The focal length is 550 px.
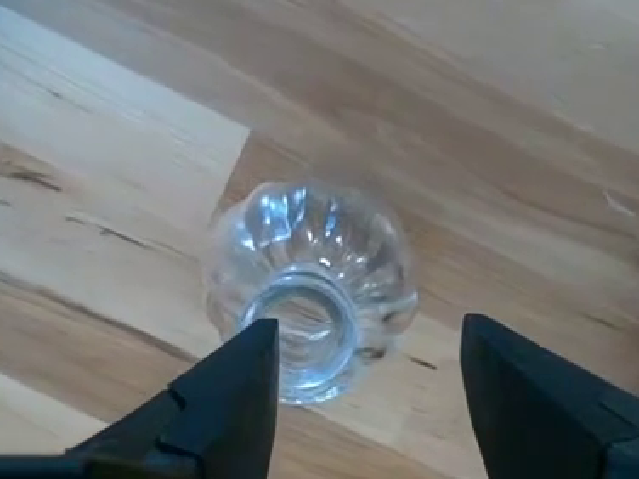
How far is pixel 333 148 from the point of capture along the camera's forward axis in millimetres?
197

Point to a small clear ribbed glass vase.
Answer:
[310, 286]

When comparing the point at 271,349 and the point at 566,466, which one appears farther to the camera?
the point at 271,349

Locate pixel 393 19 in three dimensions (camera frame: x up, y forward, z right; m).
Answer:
(0.074, 0.187, 0.025)

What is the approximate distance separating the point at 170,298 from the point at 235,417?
15.1 cm

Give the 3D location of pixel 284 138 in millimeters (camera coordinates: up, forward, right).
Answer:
(36, 197, -12)

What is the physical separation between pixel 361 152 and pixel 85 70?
0.334 feet

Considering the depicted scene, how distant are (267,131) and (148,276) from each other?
7.1 cm

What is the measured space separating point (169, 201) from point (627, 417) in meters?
0.170

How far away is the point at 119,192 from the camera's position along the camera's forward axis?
20.5cm

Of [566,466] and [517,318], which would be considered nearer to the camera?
[566,466]

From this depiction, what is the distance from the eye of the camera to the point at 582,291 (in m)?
0.202

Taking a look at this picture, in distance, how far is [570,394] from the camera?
0.072 m

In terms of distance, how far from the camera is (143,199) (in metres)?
0.205

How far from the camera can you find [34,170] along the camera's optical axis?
0.205 meters

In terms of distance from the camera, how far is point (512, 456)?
84mm

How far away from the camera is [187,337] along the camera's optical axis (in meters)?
0.215
